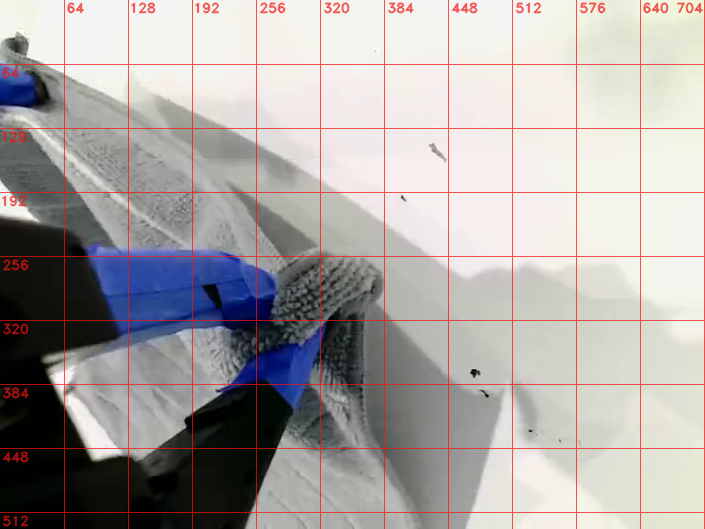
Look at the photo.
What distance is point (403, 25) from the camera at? Depth: 0.167 m.
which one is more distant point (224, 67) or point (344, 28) Point (224, 67) is farther.
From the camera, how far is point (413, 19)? About 0.165 m from the camera.
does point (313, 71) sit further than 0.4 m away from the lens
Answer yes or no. no
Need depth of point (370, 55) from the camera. It's 0.175 m away.
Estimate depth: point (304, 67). Estimated at 0.190 m.
